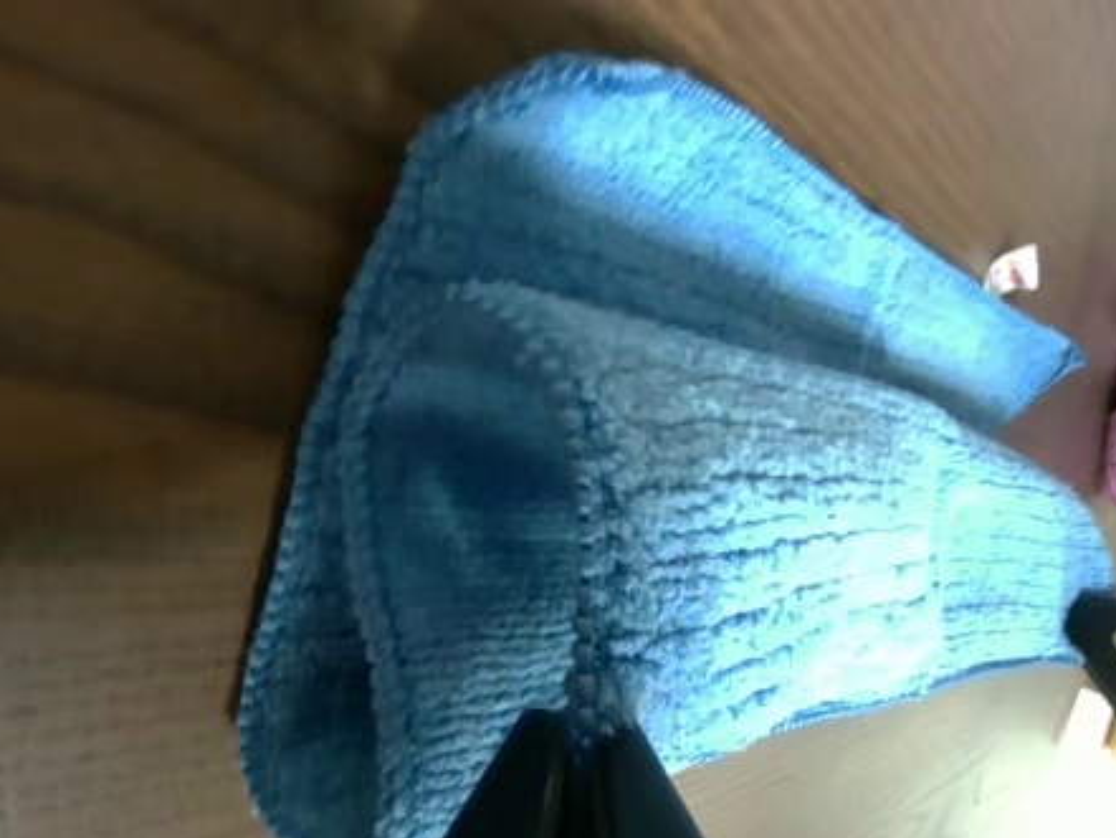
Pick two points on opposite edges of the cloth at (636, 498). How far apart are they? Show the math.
Actual size ≈ 10.1 cm
Edge pixels: (490, 88), (727, 751)
Apparent size = sqrt((727 - 490)^2 + (751 - 88)^2) = 704 px
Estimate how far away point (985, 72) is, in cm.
23.7
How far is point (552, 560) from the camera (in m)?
0.12
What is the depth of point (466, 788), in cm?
11.1
